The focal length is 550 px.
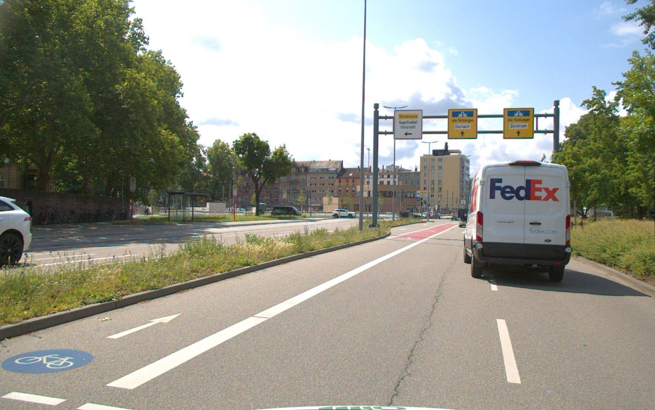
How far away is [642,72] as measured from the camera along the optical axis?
11.9 meters

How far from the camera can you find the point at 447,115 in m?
33.6

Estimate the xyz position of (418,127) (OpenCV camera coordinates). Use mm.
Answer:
(5288, -4318, 33911)

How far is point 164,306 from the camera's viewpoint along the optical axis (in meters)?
7.65

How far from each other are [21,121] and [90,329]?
32845mm

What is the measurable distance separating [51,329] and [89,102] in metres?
29.3

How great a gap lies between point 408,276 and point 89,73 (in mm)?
26525

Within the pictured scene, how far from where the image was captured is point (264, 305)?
8026 millimetres

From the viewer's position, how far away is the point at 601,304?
916 cm

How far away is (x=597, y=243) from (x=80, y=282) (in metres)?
14.2

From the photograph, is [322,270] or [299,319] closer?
[299,319]

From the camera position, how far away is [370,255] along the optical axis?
1682cm

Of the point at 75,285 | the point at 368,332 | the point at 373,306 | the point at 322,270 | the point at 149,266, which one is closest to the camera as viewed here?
the point at 368,332

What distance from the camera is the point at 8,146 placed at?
35.6 m

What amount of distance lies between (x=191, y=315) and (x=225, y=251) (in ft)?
19.1

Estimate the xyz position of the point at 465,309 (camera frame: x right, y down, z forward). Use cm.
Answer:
(202, 156, 841)

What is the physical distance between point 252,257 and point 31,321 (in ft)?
22.4

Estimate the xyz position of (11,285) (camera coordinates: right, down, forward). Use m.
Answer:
(-4.39, 1.09, 7.51)

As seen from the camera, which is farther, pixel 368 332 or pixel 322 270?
pixel 322 270

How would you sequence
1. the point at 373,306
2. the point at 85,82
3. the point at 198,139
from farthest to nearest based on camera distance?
the point at 198,139 → the point at 85,82 → the point at 373,306

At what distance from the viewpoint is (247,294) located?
8.92 metres

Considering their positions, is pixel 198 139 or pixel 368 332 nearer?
pixel 368 332

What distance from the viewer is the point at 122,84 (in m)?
33.7
